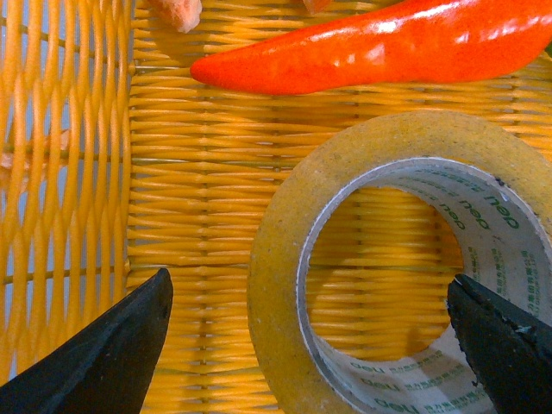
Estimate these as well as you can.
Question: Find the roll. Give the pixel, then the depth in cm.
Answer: (285, 259), 9.9 cm

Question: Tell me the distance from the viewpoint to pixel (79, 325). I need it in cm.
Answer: Pixel (79, 325) appears at a camera distance of 12.4 cm.

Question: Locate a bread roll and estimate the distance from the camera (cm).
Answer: I'd need a view that shows the bread roll, and this one doesn't.

